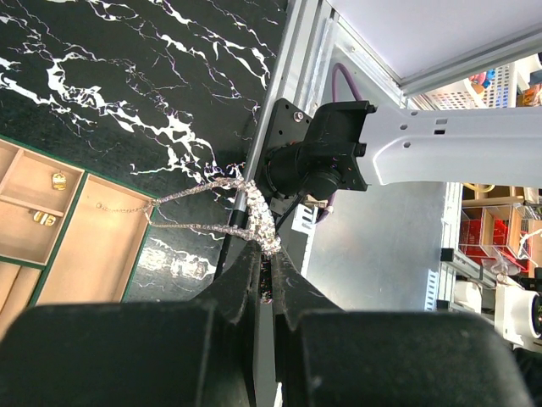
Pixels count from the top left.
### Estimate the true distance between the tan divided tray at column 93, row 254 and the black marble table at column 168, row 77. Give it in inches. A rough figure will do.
Approximately 8 in.

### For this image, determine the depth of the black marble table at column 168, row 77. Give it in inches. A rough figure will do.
14 in, roughly.

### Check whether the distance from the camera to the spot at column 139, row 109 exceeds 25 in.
No

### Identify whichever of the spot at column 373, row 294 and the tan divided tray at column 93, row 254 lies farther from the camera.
The spot at column 373, row 294 is further.

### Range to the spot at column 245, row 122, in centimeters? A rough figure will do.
Depth: 42 cm.

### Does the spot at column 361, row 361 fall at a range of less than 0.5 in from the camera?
No

